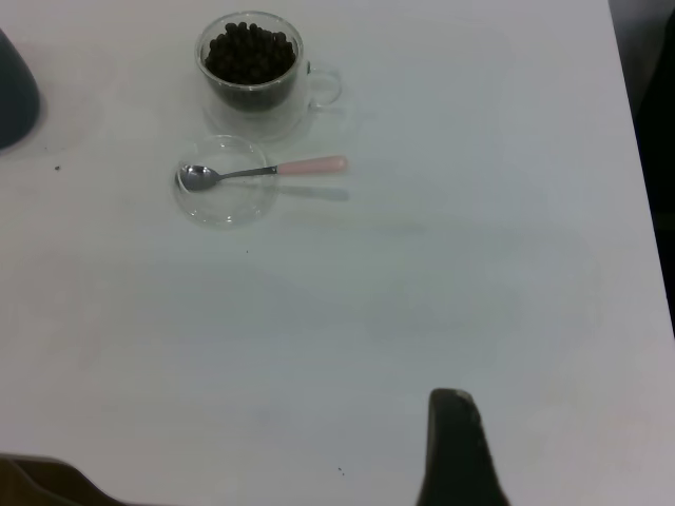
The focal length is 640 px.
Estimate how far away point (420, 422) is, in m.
0.461
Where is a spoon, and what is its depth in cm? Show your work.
Position in the image: (197, 178)
Edge pixels: (180, 178), (345, 168)
Apparent size = √((345 − 180)² + (178 − 168)²) = 165 px
Real size ≈ 14.6 cm
Depth = focal length × real size / apparent size = 640 × 14.6 / 165 = 56.6 cm
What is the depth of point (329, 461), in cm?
44.6
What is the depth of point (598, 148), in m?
0.586
